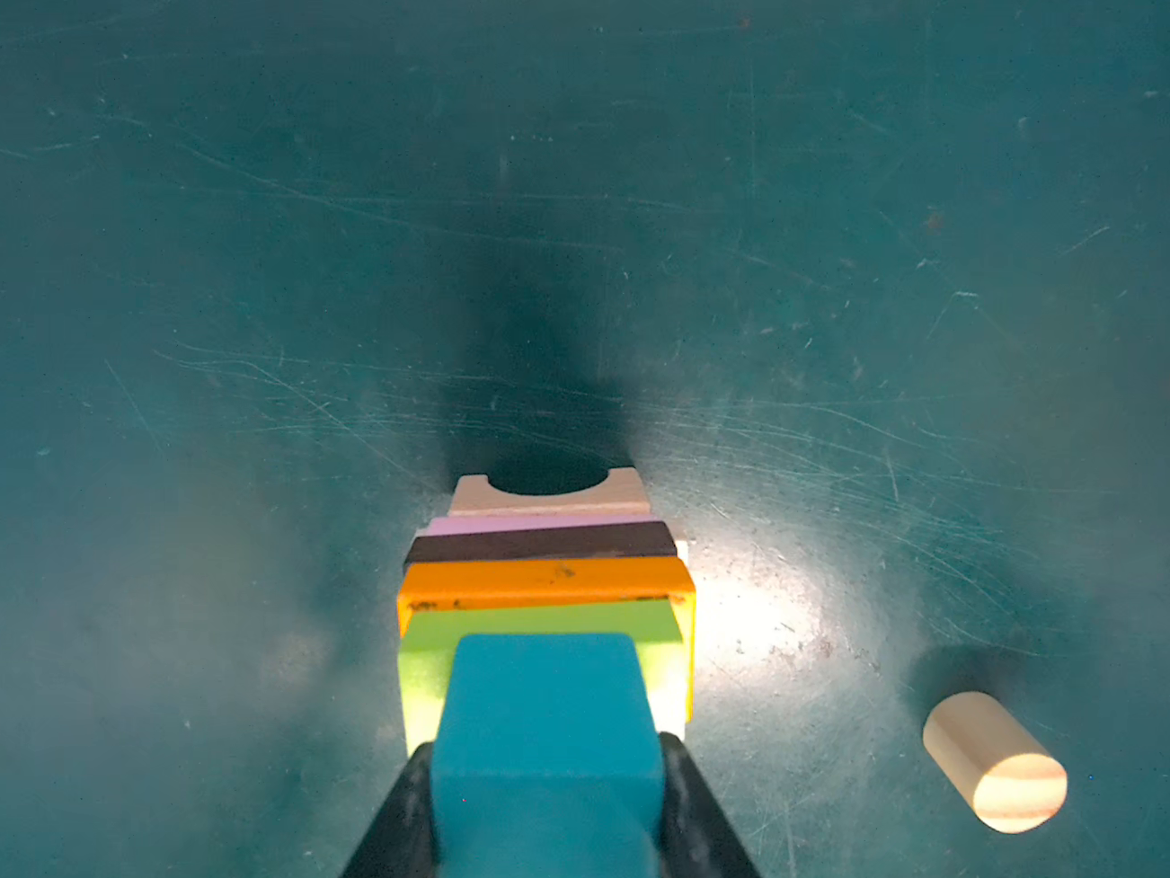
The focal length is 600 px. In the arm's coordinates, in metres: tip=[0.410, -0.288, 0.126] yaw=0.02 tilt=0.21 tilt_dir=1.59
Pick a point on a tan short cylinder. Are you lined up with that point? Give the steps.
Tan short cylinder: at (1011, 782)
Spot straight below the gripper: (535, 768)
Gap right in the image ≈ 0.158 m
Gap up in the image ≈ -0.088 m
Image right, in the arm's axes = (cos(yaw), sin(yaw)) = (cos(0.02), sin(0.02)) = (1.000, 0.020)
Image up, in the arm's axes = (-sin(yaw), cos(yaw)) = (-0.020, 1.000)
Move = gap right × image right + gap up × image up = 0.158 × (1.000, 0.020) + (-0.088) × (-0.020, 1.000) = (0.160, -0.085) m
Target = tip + move = (0.410, -0.288) + (0.160, -0.085) = (0.570, -0.373) m
Distance to move = √(0.160² + (-0.085)²) = 0.181 m
Lined up (within 0.02 m)? 0.181 ≥ 0.02, so no
